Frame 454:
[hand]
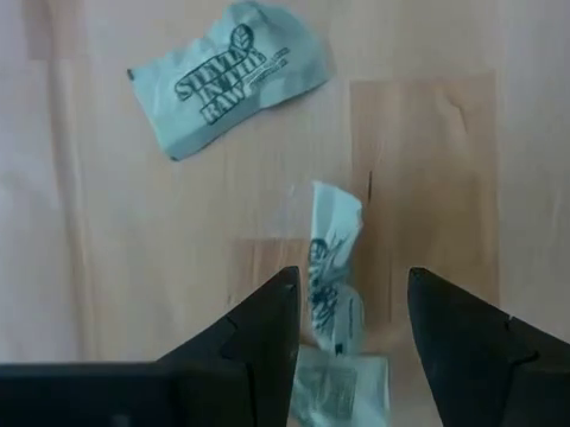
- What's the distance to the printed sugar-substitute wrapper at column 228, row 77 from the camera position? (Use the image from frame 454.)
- 4.8 inches
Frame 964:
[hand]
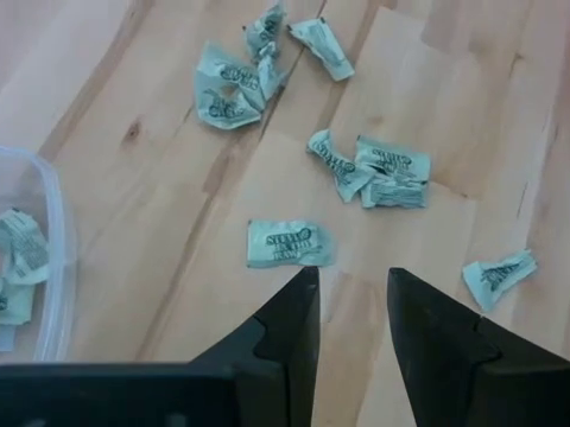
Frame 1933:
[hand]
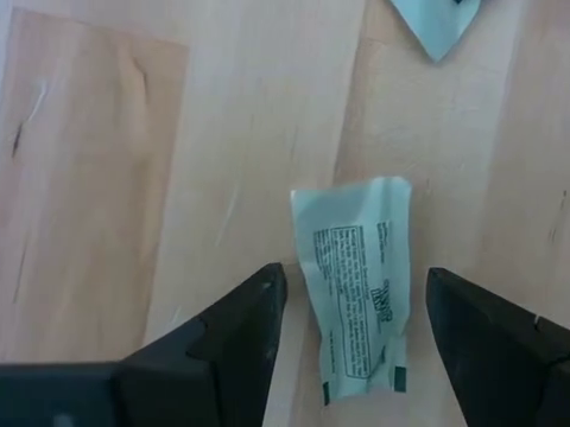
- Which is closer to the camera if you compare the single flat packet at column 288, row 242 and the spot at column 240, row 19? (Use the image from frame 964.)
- the single flat packet at column 288, row 242
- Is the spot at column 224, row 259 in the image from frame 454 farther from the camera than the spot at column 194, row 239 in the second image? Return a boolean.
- false
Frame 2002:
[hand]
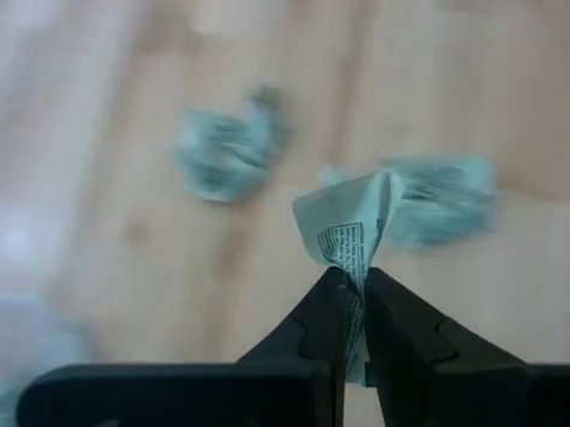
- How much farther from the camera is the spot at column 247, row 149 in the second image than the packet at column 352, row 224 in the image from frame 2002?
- 7.2 inches
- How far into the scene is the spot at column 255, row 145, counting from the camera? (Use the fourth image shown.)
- 9.7 inches
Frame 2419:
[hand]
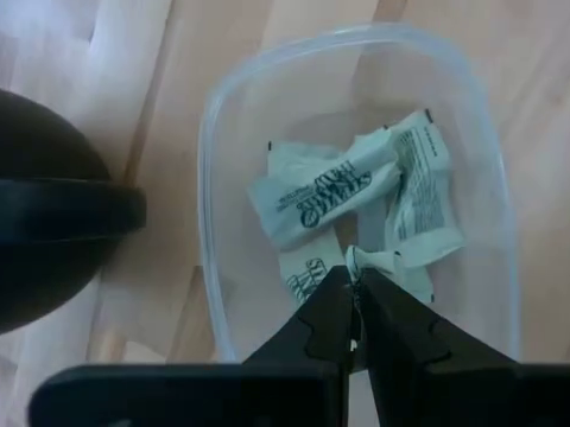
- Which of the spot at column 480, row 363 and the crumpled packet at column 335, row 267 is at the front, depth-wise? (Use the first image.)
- the spot at column 480, row 363
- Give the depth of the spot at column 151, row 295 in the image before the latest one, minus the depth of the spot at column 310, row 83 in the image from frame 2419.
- 3.0 inches
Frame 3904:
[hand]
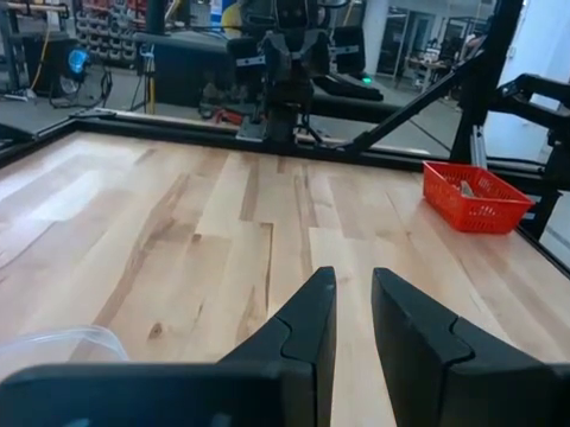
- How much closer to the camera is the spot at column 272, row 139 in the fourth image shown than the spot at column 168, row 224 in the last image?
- 8.0 inches
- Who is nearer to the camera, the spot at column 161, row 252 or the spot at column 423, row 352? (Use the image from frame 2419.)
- the spot at column 423, row 352
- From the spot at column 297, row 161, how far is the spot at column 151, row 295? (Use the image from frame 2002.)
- 4.8 inches
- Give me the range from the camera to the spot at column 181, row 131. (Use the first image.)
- 5.0 inches
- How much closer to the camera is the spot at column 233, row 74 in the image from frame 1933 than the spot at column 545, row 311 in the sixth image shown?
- 11.7 inches
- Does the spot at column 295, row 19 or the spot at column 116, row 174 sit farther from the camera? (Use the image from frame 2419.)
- the spot at column 116, row 174
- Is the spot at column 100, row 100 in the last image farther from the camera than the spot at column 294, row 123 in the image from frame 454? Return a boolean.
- true
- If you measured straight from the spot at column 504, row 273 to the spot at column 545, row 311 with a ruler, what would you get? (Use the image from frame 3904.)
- 2.7 inches
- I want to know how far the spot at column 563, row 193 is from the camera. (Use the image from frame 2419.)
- 5.4 inches
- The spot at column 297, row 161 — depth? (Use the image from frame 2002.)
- 9.6 inches
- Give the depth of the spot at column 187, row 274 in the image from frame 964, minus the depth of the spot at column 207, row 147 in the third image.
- 6.6 inches
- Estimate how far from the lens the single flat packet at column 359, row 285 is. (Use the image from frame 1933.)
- 3.6 inches
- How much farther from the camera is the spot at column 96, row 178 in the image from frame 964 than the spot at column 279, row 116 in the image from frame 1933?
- 7.2 inches
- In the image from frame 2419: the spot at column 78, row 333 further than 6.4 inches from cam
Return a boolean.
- true
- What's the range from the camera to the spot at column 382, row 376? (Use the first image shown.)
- 4.7 inches
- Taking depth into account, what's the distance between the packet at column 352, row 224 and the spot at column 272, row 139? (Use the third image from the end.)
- 6.3 inches
